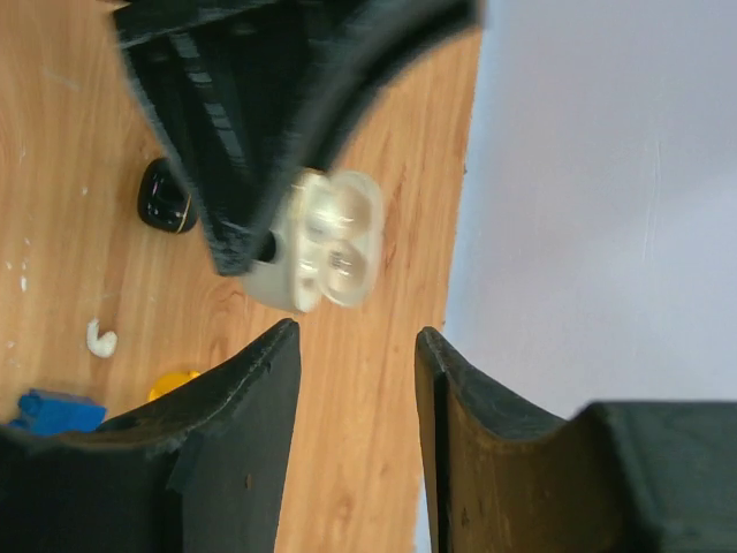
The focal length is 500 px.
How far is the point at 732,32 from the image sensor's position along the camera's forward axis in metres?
0.527

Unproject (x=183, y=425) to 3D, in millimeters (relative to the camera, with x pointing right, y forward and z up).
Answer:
(-28, 76, -23)

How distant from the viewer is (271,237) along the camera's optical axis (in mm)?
171

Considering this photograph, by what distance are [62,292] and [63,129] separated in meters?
0.106

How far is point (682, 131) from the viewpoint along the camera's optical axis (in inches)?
21.49

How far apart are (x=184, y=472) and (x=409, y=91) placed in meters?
0.587

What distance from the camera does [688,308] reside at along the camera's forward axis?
0.520 meters

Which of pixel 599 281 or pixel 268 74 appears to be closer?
pixel 268 74

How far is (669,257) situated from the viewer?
53.7 centimetres

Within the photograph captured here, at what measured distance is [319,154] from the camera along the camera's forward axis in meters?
0.182

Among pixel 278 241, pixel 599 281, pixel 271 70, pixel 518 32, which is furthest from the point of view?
pixel 518 32

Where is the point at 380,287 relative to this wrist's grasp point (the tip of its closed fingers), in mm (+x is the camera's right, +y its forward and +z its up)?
(18, 426, 5)

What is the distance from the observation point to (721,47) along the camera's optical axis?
532 mm

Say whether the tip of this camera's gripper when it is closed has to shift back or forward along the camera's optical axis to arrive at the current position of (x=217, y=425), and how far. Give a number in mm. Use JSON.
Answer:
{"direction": "back", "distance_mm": 73}

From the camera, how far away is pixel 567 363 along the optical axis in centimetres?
59.2

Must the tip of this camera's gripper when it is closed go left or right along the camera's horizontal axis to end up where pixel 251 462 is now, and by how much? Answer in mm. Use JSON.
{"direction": "left", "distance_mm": 17}

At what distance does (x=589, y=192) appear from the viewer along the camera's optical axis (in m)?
0.602

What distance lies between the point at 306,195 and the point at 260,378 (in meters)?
0.083

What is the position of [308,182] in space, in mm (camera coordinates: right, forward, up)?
(-21, 169, 32)

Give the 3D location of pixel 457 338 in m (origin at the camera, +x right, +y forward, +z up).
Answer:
(0.125, 0.690, -0.086)

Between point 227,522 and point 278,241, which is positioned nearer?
point 227,522

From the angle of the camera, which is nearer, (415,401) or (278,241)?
(278,241)

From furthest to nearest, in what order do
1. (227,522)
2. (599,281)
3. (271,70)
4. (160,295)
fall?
(599,281), (160,295), (271,70), (227,522)

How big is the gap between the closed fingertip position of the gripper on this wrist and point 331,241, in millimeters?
44

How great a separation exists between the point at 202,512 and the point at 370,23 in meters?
0.110

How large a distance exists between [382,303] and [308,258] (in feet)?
1.347

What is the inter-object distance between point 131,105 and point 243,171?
249mm
